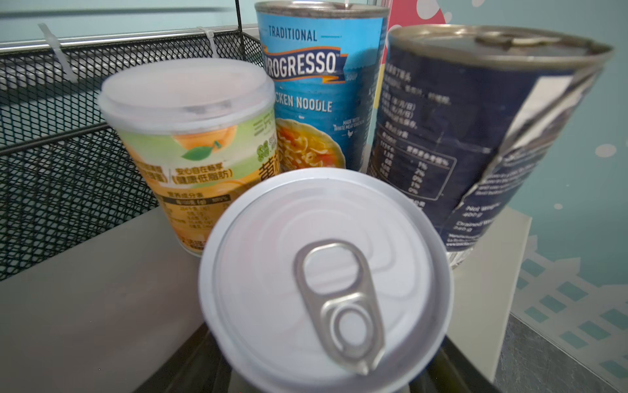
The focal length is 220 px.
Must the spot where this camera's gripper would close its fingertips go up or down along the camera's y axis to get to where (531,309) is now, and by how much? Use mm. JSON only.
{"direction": "down", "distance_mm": 191}

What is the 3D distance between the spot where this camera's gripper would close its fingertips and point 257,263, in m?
0.046

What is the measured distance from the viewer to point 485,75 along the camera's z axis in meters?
0.067

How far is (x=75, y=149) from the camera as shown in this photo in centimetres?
12.6

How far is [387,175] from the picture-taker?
10.8cm

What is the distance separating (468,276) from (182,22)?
38.6 cm

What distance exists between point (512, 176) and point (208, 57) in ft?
1.065

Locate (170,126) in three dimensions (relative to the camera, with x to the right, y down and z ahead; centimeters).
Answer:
(-5.5, -2.2, 8.2)

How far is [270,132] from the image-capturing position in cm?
11.2

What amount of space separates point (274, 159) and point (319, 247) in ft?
0.229

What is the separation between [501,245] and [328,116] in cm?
14.1

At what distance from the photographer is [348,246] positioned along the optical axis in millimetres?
68

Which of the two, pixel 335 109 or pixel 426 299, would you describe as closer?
pixel 426 299

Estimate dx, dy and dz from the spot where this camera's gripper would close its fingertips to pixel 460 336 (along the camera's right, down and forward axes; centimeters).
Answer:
(7.1, 1.7, 1.3)

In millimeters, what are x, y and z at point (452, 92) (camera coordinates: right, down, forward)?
(46, -31, 74)

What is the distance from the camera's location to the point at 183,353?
0.066 m

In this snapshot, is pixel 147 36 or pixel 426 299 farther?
pixel 147 36

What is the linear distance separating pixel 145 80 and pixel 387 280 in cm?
12.5

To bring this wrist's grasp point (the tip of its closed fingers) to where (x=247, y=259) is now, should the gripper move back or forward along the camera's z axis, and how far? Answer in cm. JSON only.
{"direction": "back", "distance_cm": 2.9}

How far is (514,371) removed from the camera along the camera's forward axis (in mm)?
387

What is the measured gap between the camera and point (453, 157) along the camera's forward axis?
8.5cm

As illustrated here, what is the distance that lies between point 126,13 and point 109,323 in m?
0.299

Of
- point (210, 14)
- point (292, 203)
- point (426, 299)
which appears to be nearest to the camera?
point (426, 299)

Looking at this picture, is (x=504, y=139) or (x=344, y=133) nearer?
(x=504, y=139)

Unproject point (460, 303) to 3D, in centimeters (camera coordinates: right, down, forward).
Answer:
(7.8, 5.8, 11.9)

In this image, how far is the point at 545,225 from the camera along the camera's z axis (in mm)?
395

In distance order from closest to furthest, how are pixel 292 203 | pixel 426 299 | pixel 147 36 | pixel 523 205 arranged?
1. pixel 426 299
2. pixel 292 203
3. pixel 147 36
4. pixel 523 205
